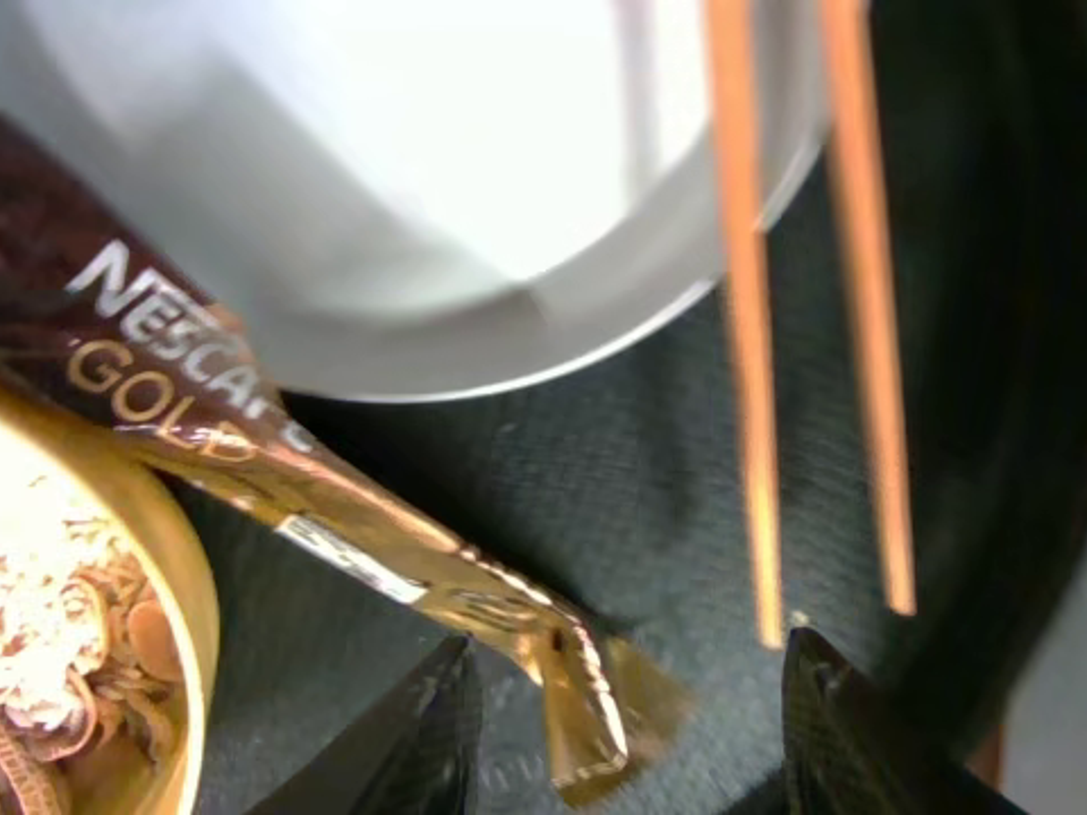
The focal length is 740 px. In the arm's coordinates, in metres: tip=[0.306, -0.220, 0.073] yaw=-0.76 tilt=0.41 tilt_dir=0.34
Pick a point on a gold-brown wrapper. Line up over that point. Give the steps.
Gold-brown wrapper: at (50, 297)
Where the gripper would land: (567, 521)
Offset right in the image ≈ -0.085 m
Offset up in the image ≈ 0.049 m
Image right, in the arm's axes = (cos(yaw), sin(yaw)) = (cos(-0.76), sin(-0.76)) = (0.725, -0.689)
Image up, in the arm's axes = (-sin(yaw), cos(yaw)) = (0.689, 0.725)
Move = offset right × image right + offset up × image up = -0.085 × (0.725, -0.689) + 0.049 × (0.689, 0.725) = (-0.028, 0.094) m
Goal = tip + move = (0.306, -0.220) + (-0.028, 0.094) = (0.278, -0.126) m
Length of the move = √((-0.028)² + 0.094²) = 0.098 m
Lined up to begin with (within 0.02 m)? 0.098 ≥ 0.02, so no
